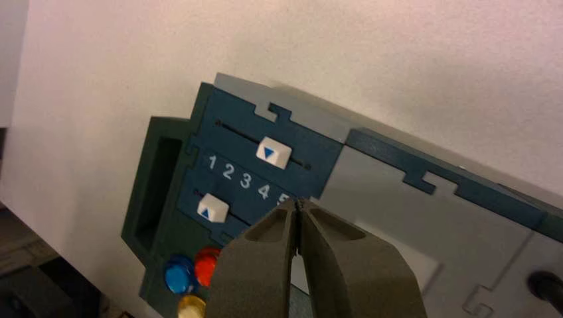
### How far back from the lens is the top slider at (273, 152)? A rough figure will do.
~0.17 m

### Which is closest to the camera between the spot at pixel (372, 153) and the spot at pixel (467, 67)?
the spot at pixel (372, 153)

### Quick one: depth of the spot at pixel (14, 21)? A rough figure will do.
~0.41 m

